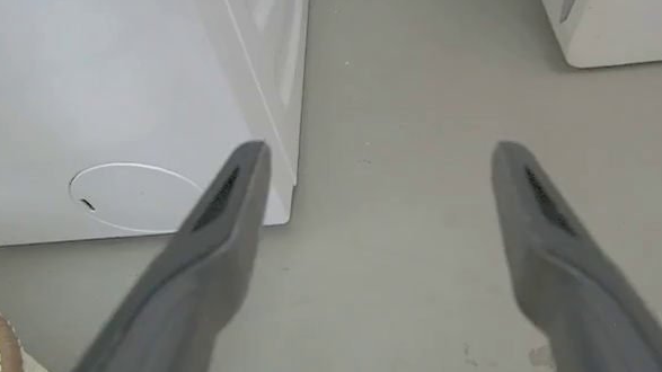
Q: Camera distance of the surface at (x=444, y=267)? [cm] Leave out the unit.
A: 50.5
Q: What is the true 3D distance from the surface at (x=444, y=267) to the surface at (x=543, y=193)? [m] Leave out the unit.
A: 0.420
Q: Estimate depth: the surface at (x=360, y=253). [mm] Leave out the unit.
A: 526
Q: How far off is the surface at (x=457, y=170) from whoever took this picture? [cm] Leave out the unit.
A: 55.9
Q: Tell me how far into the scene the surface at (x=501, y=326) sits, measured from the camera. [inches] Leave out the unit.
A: 18.5
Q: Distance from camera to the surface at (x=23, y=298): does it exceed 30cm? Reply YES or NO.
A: YES.
